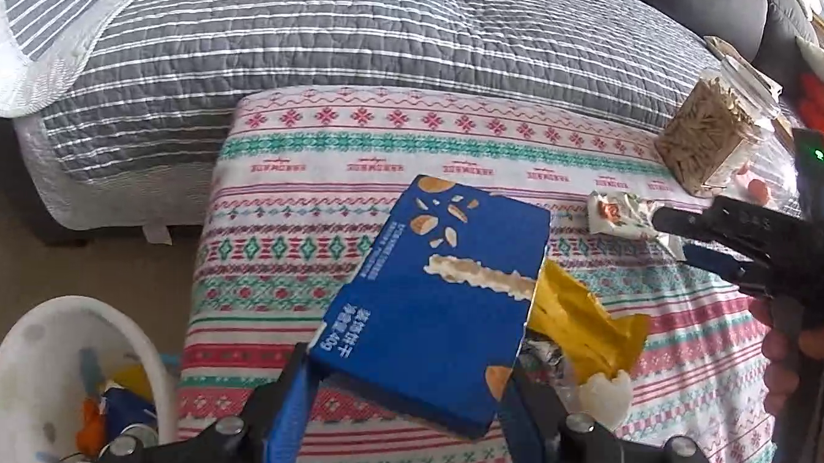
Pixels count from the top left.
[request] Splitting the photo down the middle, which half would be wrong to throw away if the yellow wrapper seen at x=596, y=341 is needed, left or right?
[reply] right
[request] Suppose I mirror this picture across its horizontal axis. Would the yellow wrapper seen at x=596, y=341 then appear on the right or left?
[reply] right
